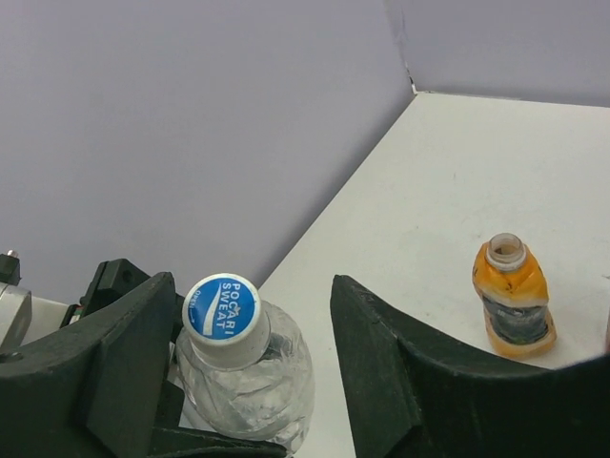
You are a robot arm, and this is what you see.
Would light from a torch held at the white cap at (225,319) have to travel right or left across the picture to reach the orange bottle at (508,276)?
Right
To check whether a tray fits between them, you run a ruler from the white cap at (225,319) toward the orange bottle at (508,276). Which way in the picture does it point, left or right?
Right
